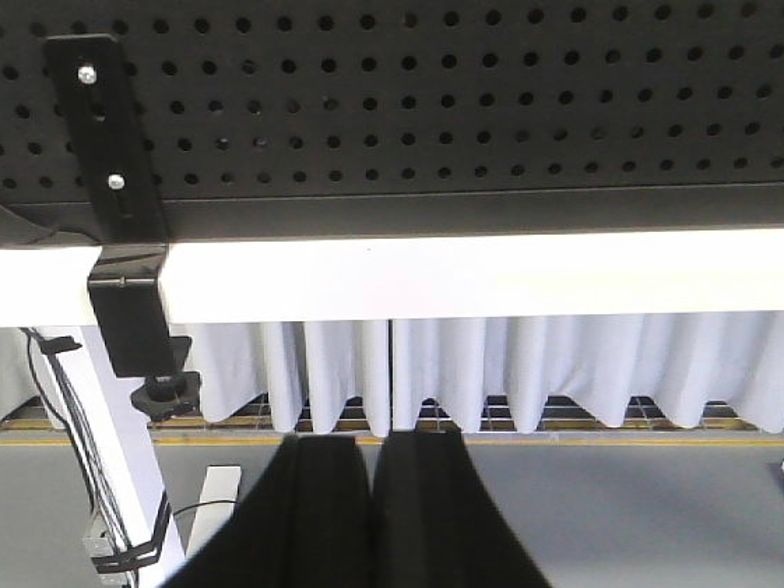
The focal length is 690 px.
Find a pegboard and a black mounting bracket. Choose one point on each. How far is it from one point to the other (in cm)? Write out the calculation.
Pegboard: pixel (296, 101), depth ≈ 28.7 cm
Black mounting bracket: pixel (85, 63), depth ≈ 27.4 cm
Difference across the image ≈ 8.2 cm
Depth difference = 28.7 - 27.4 = 1.3 cm
Total distance = √(difference across the image² + depth difference²) = √(8.2² + 1.3²) = 8.3 cm
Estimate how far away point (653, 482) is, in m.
1.282
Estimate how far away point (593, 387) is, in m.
1.341
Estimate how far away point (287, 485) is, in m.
0.094
